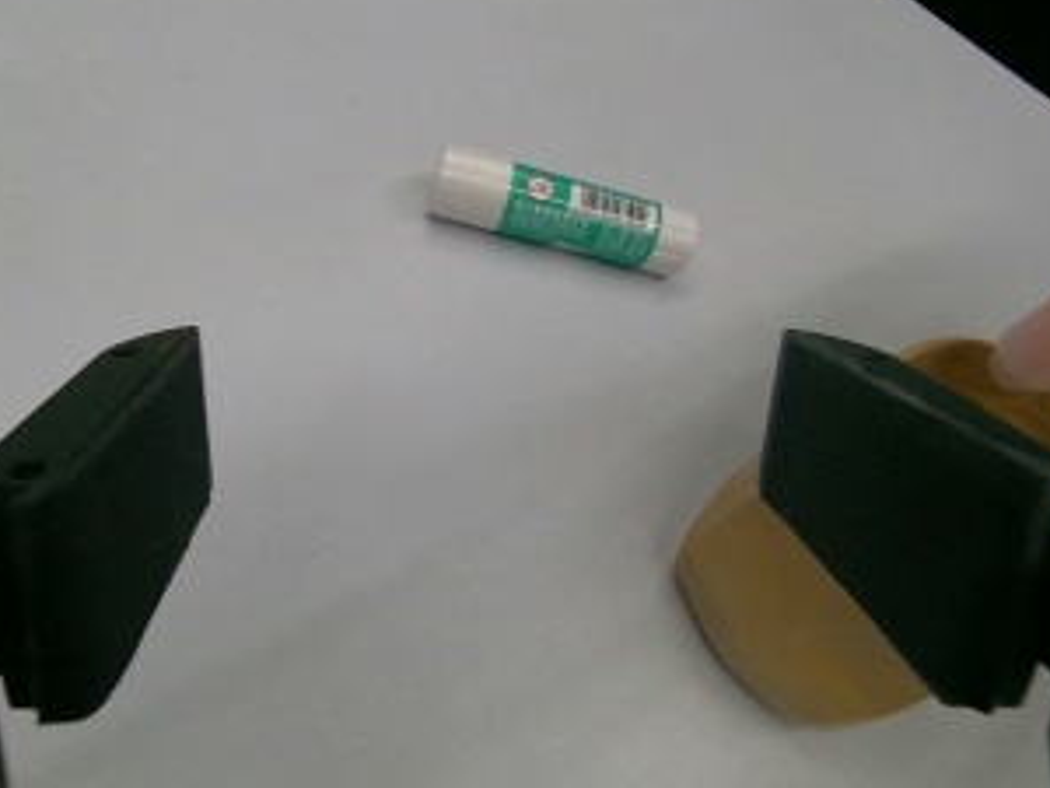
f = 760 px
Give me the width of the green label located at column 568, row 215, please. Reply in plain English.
I'd say 2.3 centimetres.
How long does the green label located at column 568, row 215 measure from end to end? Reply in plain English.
5.4 centimetres or so.
